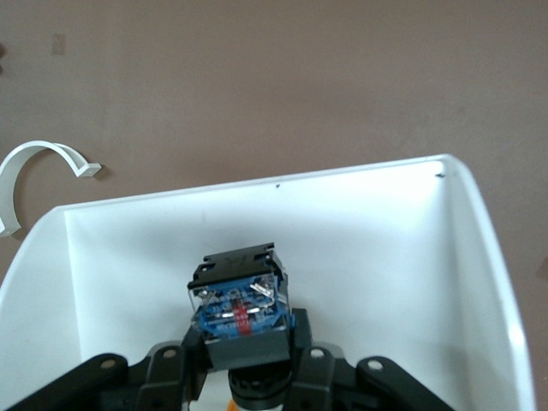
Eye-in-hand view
Q: the point at pixel [377, 248] or the spot at [149, 137] nearer to camera
A: point at pixel [377, 248]
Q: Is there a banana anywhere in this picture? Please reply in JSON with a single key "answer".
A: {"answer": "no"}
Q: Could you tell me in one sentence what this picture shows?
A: A black robotic gripper with a clear-cased motor showing a blue circuit board reaches over a white plastic bin on a brown surface, with a curved white piece lying to the left.
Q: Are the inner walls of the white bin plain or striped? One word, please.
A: Plain
Q: From the camera, how far is the spot at [373, 58]? I need it in cm. No need to be exact. Number only.
A: 38
